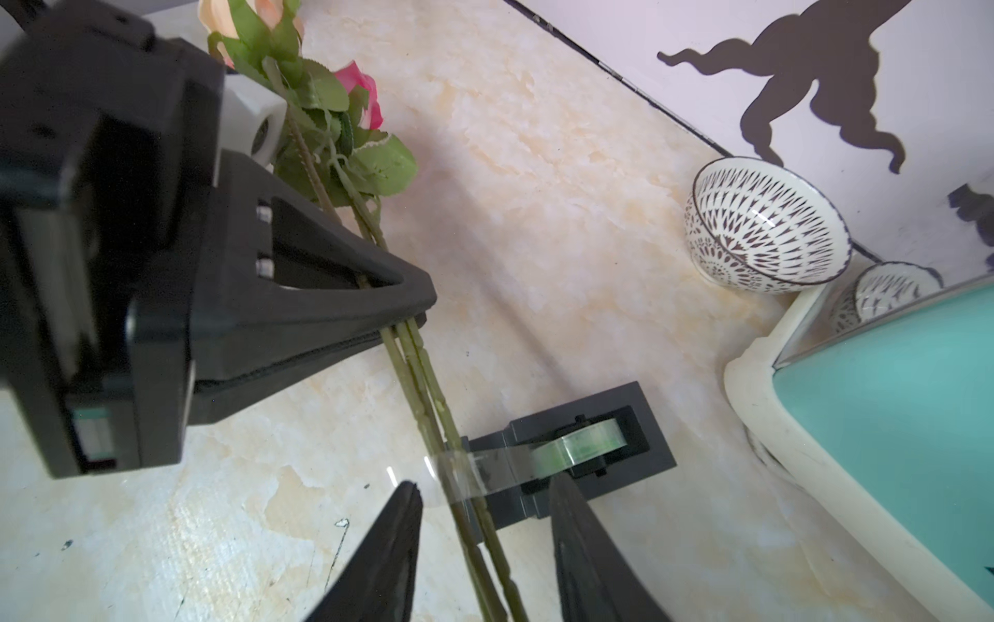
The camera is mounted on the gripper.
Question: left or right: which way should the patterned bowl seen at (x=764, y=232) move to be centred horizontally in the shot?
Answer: Left.

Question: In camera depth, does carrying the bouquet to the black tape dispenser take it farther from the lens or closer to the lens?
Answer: Farther.

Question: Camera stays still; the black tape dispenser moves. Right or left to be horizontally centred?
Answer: Left.

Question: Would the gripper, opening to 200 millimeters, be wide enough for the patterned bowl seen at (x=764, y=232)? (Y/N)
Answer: Y.

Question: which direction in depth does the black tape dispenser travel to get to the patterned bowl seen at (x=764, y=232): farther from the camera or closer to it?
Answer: Farther.

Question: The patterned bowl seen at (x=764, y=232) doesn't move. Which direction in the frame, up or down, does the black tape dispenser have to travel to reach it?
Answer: Up.

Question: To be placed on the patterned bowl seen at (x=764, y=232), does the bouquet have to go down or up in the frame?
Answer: Up.

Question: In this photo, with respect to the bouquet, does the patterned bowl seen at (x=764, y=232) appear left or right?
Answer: Right.

